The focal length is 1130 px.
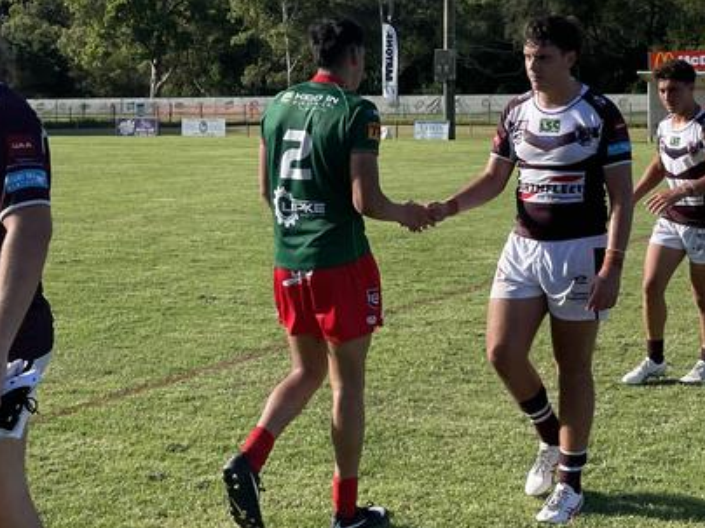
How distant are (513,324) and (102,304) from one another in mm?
5685

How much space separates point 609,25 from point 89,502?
220 ft

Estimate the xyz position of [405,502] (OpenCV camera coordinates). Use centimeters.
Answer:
(24, 106, 503)

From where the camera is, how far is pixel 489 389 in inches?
276

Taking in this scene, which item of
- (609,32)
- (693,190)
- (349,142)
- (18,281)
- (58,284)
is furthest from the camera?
(609,32)

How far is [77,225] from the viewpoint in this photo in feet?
51.7

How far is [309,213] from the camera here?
4.62m

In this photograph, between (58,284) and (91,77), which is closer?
(58,284)

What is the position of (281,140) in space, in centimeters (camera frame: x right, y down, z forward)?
(-29, -51, 467)

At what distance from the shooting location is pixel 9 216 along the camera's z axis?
278 cm

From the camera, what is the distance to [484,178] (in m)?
5.34

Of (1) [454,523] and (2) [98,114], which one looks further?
(2) [98,114]

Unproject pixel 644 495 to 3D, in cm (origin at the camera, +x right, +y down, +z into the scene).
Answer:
(131, 104, 511)

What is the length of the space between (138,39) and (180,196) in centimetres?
5190

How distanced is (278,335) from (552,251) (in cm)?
403

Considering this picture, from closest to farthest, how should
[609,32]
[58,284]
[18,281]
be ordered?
[18,281] → [58,284] → [609,32]

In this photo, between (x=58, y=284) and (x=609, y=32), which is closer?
(x=58, y=284)

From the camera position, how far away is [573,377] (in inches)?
195

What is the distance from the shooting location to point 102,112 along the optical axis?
232 feet

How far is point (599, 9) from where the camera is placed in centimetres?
6853

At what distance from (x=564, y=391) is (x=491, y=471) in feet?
2.30

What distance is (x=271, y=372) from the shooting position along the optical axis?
751 centimetres

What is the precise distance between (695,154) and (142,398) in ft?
12.4
